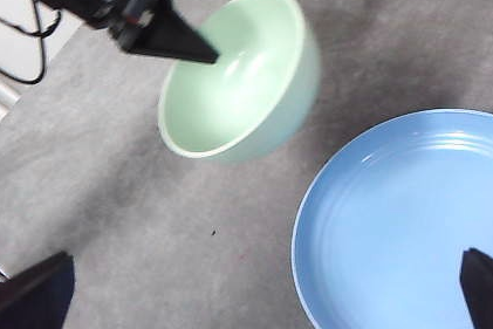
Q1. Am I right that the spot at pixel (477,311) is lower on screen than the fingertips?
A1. Yes.

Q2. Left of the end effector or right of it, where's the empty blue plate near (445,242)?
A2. Right, no doubt.

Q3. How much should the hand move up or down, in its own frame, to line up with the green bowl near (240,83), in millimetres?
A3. The TCP, moving up or down in the gripper's own frame to center on the green bowl near (240,83), needs to go 44 millimetres down.

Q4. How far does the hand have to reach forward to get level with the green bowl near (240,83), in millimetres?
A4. Close to 325 millimetres.

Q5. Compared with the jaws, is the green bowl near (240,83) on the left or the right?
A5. The green bowl near (240,83)? left.

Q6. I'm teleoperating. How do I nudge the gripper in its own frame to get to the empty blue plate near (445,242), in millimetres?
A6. The gripper should go 124 millimetres right, 128 millimetres down and 213 millimetres forward.

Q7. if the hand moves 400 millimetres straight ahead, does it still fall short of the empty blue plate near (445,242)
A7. No

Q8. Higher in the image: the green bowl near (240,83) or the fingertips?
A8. In the image, the green bowl near (240,83) appears higher than the fingertips.

